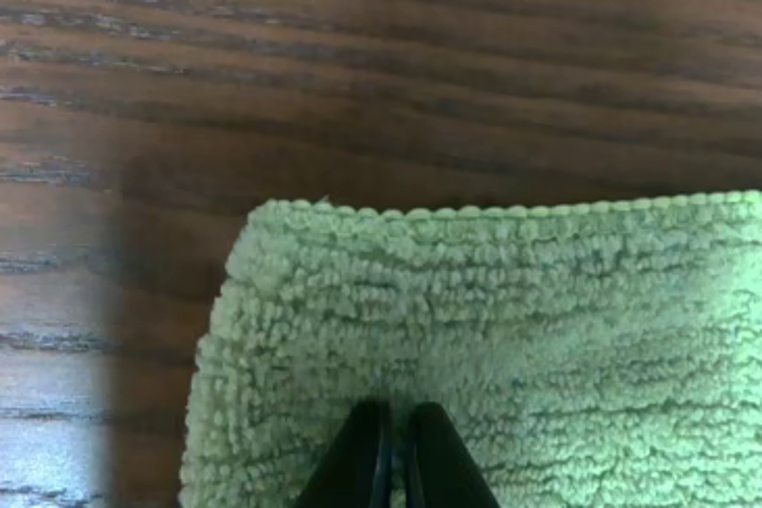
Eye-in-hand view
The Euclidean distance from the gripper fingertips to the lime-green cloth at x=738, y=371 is 2.1 inches.
